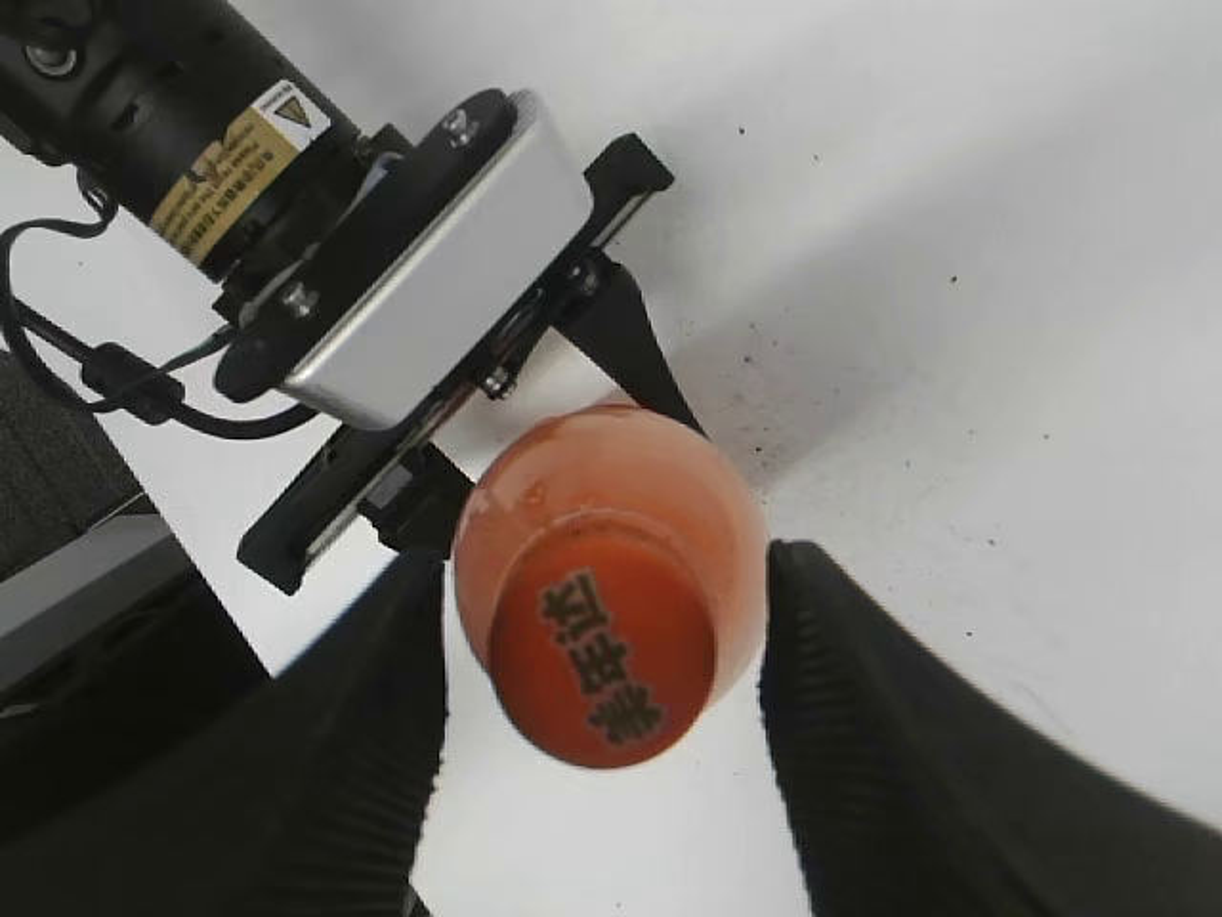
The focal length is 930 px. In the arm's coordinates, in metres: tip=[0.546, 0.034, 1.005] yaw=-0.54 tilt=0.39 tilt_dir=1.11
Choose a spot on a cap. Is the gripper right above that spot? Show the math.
Cap: pixel (602, 648)
Going straight down, the gripper lands at: (605, 620)
Offset right in the image ~ -0.001 m
Offset up in the image ~ -0.003 m
Image right, in the arm's axes = (cos(yaw), sin(yaw)) = (cos(-0.54), sin(-0.54)) = (0.858, -0.514)
Image up, in the arm's axes = (-sin(yaw), cos(yaw)) = (0.514, 0.858)
Move = offset right * image right + offset up * image up = -0.001 * (0.858, -0.514) + (-0.003) * (0.514, 0.858) = (-0.002, -0.002) m
Target = tip + move = (0.546, 0.034) + (-0.002, -0.002) = (0.544, 0.032) m
Length of the move = sqrt((-0.002)**2 + (-0.002)**2) = 0.003 m
Lined up (within 0.02 m)? 0.003 < 0.02, so yes
